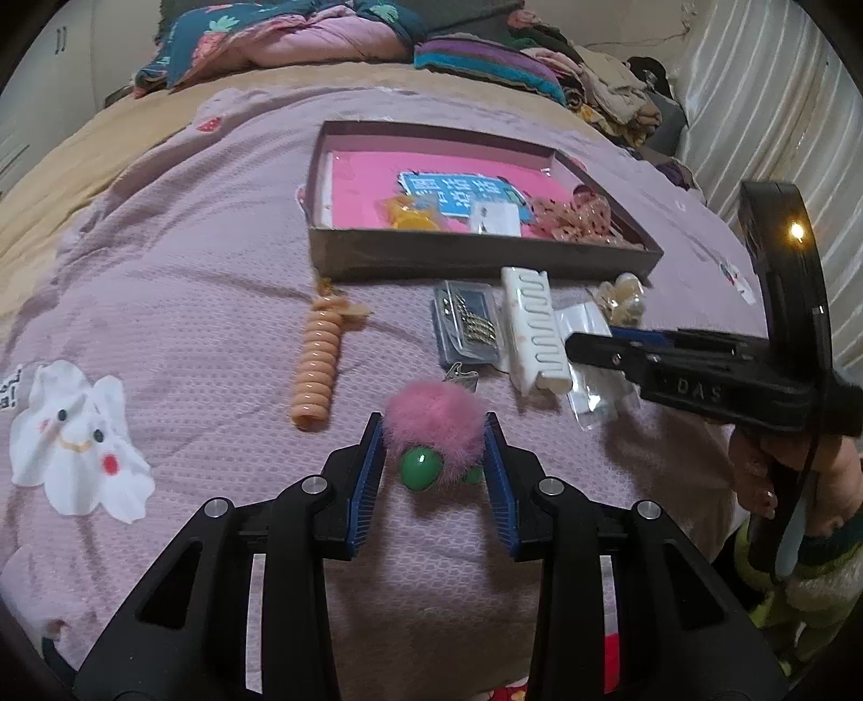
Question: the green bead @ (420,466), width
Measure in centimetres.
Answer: 1.3 cm

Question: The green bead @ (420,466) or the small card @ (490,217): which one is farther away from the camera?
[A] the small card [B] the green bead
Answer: A

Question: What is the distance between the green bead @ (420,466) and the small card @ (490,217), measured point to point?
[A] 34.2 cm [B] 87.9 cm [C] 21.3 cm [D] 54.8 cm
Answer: C

